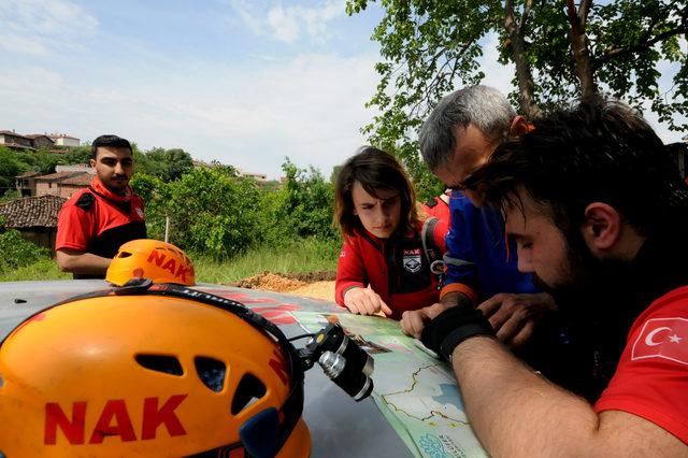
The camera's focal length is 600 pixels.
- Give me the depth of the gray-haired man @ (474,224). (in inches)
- 61.5 inches
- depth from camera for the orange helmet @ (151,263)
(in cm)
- 192.3 centimeters
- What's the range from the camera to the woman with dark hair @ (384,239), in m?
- 1.836 meters
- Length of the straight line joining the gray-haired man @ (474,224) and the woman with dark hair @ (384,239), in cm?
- 35.3 centimeters
